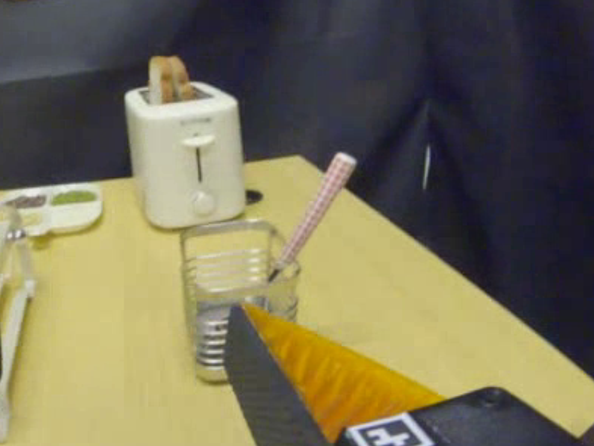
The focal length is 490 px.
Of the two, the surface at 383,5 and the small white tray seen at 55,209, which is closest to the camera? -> the small white tray seen at 55,209
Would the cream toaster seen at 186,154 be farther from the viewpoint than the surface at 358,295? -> yes
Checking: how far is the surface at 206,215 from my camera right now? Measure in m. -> 0.577 m
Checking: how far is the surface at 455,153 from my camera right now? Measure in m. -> 0.991 m
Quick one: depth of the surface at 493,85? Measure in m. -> 0.827 m
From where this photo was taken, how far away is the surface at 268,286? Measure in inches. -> 12.5 in
